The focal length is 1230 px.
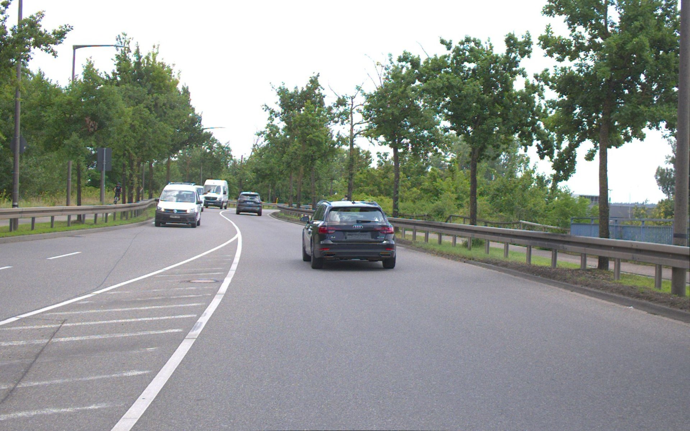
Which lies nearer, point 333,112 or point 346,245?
point 346,245

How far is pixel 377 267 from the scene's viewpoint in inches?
1057

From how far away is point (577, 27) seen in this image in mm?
22514

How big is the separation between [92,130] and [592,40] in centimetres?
2677

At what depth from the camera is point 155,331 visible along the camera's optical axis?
14.1m

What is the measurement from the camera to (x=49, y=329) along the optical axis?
1422 cm

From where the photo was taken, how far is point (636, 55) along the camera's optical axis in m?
22.2

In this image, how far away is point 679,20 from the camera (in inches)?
876

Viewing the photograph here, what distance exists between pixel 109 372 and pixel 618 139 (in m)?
14.4

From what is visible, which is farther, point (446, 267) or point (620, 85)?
point (446, 267)

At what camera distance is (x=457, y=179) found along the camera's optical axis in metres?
66.7

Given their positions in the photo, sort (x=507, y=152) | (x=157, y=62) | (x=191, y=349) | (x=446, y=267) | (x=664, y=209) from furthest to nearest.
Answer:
(x=157, y=62)
(x=507, y=152)
(x=664, y=209)
(x=446, y=267)
(x=191, y=349)

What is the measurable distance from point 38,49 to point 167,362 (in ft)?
79.1

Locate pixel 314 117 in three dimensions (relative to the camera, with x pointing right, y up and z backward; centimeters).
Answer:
(-162, 532, -7077)

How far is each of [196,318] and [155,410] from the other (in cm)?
661

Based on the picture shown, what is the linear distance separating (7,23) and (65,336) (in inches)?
883

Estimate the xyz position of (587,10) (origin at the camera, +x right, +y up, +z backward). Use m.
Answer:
(4.44, 3.62, -22.35)

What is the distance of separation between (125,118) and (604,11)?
27333mm

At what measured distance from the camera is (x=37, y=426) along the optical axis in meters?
8.33

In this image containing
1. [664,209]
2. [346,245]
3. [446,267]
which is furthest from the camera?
[664,209]

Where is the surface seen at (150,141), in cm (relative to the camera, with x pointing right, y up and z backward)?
(-1115, 403, -7140)

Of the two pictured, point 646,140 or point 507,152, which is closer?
point 646,140

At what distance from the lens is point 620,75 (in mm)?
21215
